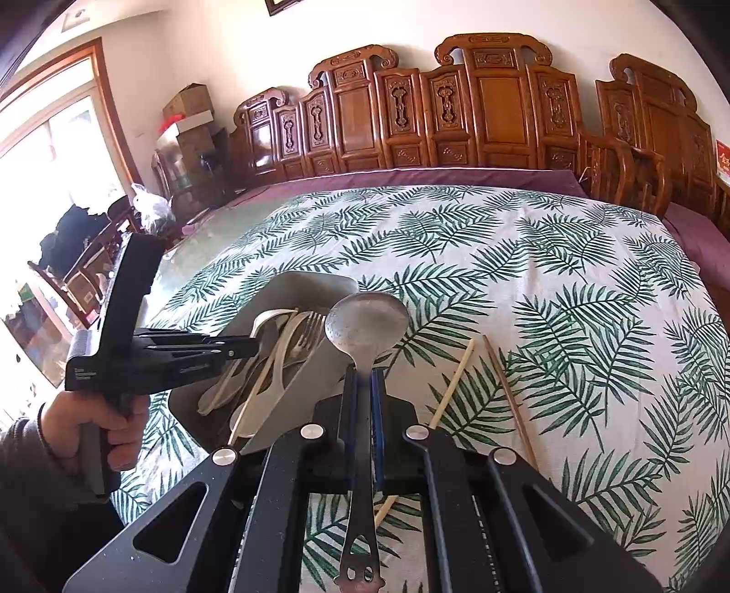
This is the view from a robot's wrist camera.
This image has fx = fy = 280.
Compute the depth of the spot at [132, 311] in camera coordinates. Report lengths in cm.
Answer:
I'd estimate 13.4 centimetres.
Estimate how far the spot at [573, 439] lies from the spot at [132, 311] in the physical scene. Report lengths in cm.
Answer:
32.5 centimetres
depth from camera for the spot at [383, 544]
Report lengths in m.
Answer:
I'd estimate 0.139 metres.
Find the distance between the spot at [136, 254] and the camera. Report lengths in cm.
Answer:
About 13.1 centimetres.
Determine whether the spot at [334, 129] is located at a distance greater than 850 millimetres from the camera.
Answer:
yes
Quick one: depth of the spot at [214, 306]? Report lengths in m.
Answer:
I'd estimate 0.417 metres.
